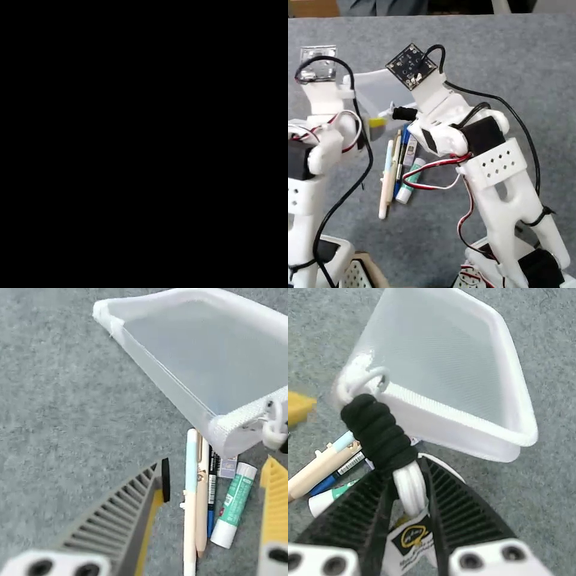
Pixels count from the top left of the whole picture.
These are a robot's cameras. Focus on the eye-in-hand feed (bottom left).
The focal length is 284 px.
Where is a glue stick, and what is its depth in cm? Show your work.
Location: (235, 508)
Opposite edges: (219, 545), (248, 463)
Apparent span = √((248 − 219)² + (545 − 463)²) = 87 px
Real span ≈ 8.0 cm
Depth = focal length × real span ÷ apparent span = 284 × 8.0 ÷ 87 = 26.1 cm
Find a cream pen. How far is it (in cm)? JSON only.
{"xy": [192, 501], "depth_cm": 27.2}
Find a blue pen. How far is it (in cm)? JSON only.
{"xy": [212, 491], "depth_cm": 27.9}
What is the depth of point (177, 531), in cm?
27.5
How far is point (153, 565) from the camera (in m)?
0.266
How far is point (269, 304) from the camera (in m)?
0.339
